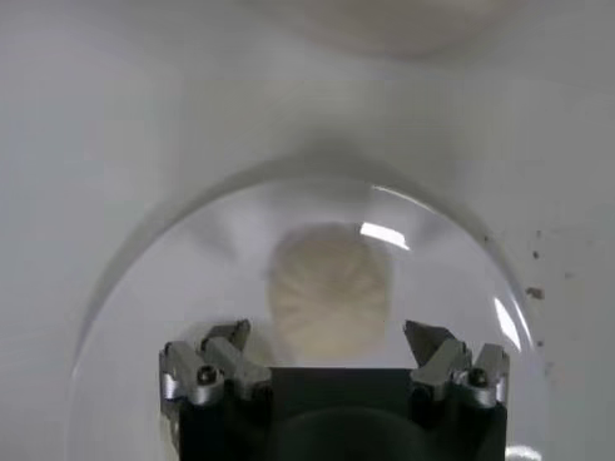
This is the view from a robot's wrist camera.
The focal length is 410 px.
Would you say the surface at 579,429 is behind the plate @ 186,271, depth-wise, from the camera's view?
yes
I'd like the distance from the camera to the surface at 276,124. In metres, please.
Depth: 0.282 m.
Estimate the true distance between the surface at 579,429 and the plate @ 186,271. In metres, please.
Close to 0.307 m.
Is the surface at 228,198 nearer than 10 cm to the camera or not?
no
